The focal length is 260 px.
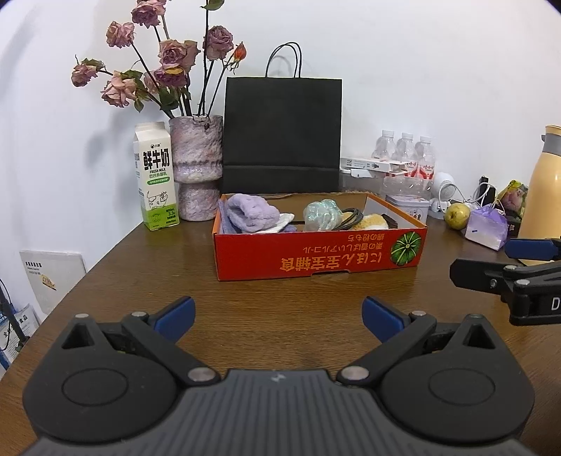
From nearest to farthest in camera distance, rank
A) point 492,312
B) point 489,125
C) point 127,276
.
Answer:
point 492,312 < point 127,276 < point 489,125

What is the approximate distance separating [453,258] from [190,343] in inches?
18.33

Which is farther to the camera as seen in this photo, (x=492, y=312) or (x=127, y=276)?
(x=127, y=276)

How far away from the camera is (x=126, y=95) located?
38.1 centimetres

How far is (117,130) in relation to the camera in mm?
590

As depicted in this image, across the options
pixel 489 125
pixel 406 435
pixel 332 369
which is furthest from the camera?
pixel 489 125

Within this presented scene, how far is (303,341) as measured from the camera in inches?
9.90

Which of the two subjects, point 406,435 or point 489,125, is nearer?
point 406,435

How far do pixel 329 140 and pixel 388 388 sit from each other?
1.756ft

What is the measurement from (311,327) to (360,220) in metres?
0.24

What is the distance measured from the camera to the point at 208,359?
8.78 inches

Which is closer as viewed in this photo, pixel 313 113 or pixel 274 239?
pixel 274 239

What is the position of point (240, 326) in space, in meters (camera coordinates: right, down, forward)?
(-0.042, 0.101, 0.271)

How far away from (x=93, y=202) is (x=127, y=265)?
0.46 meters

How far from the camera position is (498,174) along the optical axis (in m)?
0.67

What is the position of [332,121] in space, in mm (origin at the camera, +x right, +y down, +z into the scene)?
(114, -236, 508)

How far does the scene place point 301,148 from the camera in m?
0.54

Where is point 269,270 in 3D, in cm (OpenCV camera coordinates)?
(-1.3, 5.0, 35.4)

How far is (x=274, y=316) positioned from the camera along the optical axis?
287mm

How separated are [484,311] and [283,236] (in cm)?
30.6

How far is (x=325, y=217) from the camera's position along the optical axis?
0.41 m

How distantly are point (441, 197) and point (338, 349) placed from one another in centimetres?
61.1

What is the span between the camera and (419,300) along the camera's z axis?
309 mm
